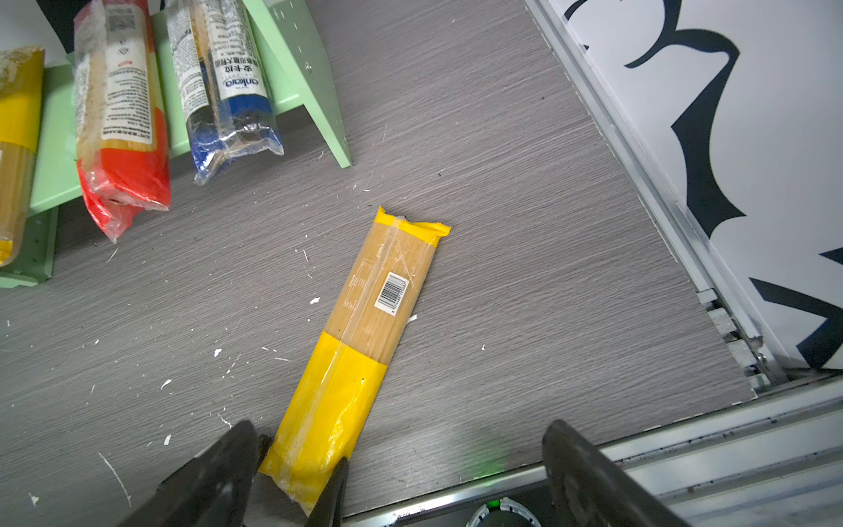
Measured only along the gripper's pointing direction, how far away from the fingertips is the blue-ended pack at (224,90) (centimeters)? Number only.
22.7

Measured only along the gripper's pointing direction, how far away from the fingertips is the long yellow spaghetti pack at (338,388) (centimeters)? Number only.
15.5

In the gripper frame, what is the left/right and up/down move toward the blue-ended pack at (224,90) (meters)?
left by 0.149 and up by 0.099

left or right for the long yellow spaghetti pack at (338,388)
left

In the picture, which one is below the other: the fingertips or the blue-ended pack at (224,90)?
the fingertips

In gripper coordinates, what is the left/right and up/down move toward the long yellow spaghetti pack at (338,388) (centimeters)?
left by 6.3 and down by 15.3

